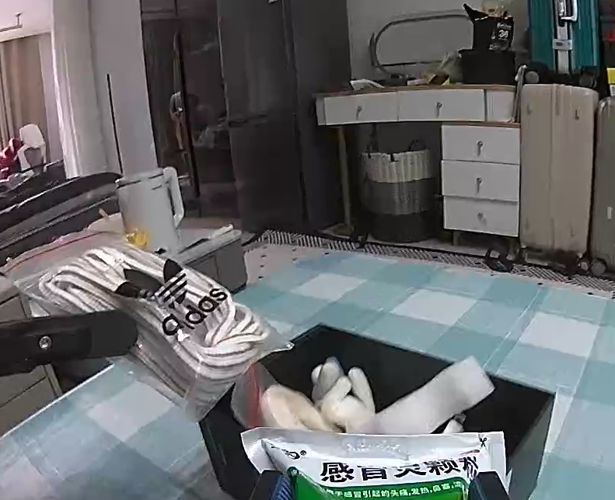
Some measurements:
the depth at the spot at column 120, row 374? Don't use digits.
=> Forty-six centimetres
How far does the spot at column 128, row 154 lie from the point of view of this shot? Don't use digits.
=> Three hundred forty-one centimetres
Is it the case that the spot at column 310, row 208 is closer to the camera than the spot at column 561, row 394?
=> No
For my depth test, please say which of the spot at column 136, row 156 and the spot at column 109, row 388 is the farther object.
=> The spot at column 136, row 156
